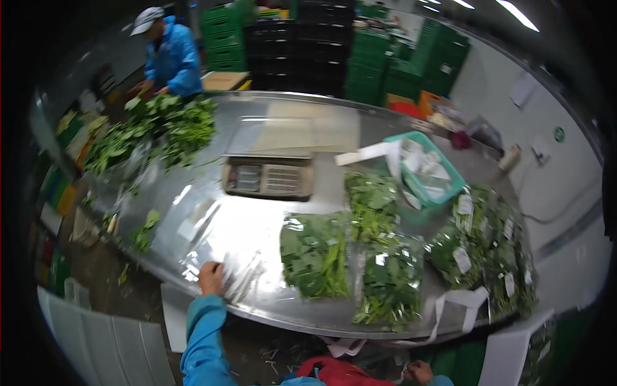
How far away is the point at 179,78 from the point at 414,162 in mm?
1402

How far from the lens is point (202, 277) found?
0.426 meters

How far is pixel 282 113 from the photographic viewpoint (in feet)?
2.564

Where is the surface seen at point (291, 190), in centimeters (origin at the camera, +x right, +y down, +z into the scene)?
(-9.5, -0.3, 68.7)

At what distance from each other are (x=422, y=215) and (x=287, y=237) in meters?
0.517

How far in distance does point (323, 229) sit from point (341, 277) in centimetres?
15.3

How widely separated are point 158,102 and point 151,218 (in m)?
0.696

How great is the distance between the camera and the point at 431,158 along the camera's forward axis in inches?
30.83

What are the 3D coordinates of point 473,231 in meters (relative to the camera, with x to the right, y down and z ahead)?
(0.595, 0.155, 0.574)

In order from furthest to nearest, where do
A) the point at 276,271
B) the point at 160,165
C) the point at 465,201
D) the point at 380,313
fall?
the point at 160,165, the point at 465,201, the point at 276,271, the point at 380,313

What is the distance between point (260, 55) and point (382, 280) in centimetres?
231.6

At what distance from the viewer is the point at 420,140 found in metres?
0.821

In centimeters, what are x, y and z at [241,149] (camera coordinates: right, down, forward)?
(-28.1, -15.5, 67.1)

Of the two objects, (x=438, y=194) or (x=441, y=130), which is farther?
(x=441, y=130)

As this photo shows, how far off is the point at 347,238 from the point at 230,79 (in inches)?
67.21

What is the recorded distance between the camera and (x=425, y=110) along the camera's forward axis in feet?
5.246

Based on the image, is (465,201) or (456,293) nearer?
(456,293)

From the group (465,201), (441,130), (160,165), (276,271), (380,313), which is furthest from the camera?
(441,130)

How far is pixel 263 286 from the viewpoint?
0.537 m

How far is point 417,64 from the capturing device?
1.706m

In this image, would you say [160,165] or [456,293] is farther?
[160,165]

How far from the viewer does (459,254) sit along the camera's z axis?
520mm

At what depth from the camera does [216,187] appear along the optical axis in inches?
27.42
